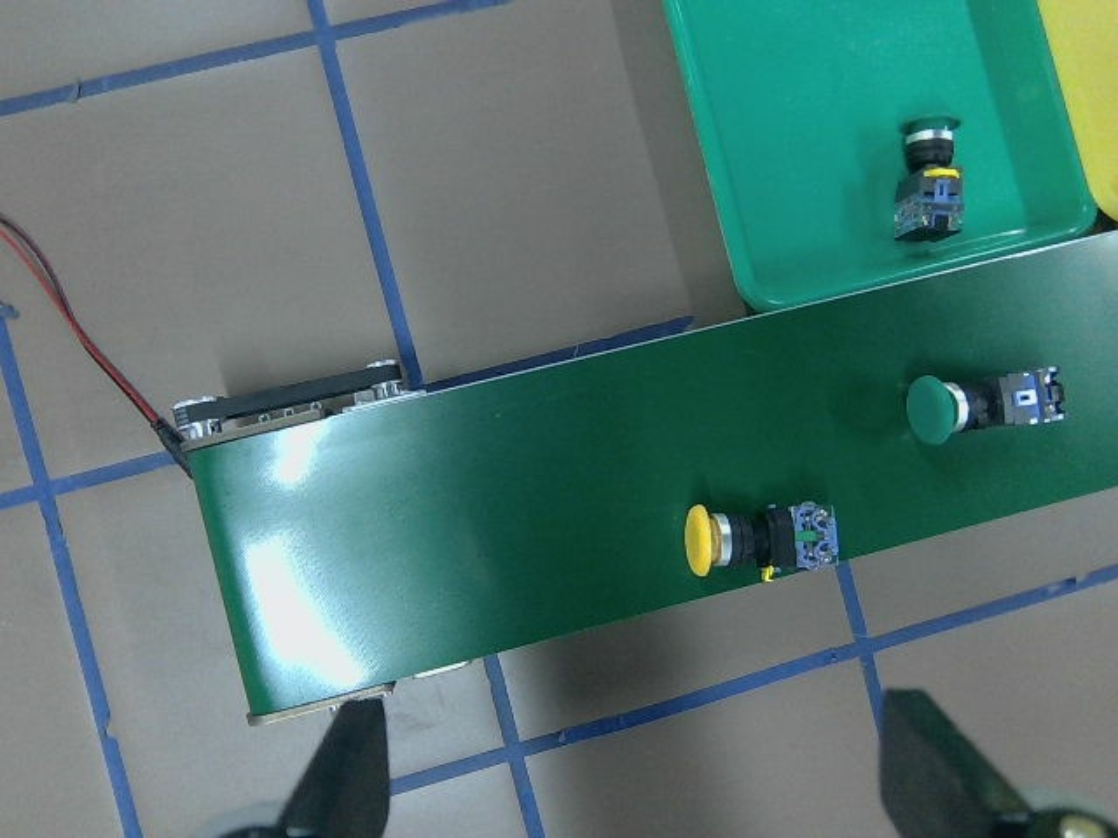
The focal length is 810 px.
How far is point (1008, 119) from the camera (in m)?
0.56
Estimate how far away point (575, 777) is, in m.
0.52
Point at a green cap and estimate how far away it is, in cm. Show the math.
Position in the image: (933, 409)
Opposite edges: (932, 377), (932, 444)
Size in the image = 444 − 377 = 67 px
Real size ≈ 3.7 cm
Distance from the camera = focal length × real size / size in the image = 810 × 3.7 / 67 = 44.7 cm
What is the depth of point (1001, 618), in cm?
54.8
